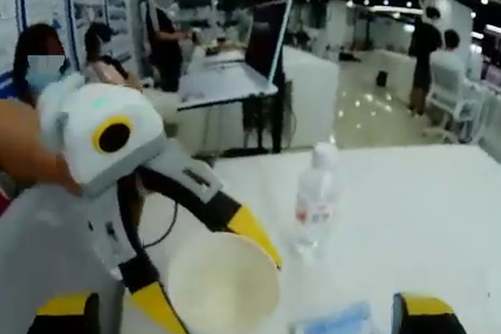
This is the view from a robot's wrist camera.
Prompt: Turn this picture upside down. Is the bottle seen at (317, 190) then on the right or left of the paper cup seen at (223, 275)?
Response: Left.

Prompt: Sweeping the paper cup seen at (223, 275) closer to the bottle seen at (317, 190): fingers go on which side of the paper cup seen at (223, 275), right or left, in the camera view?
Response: Left.

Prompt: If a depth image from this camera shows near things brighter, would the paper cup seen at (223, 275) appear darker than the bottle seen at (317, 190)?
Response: No.

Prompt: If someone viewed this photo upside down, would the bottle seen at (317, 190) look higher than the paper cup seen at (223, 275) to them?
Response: No.

